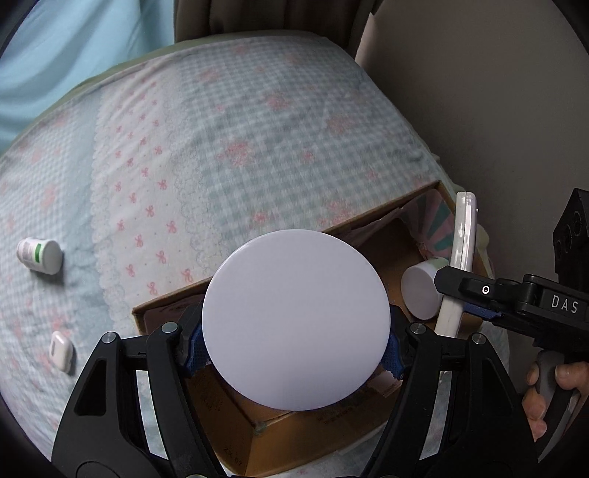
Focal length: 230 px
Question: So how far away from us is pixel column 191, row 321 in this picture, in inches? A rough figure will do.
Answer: 3 inches

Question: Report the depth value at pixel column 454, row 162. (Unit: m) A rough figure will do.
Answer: 0.51 metres

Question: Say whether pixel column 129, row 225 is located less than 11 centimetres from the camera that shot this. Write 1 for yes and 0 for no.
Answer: 0

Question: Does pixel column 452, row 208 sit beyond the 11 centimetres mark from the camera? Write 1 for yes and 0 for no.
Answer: 1

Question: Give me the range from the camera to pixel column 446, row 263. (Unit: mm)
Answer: 219 millimetres

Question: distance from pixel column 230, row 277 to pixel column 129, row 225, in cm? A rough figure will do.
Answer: 25 centimetres

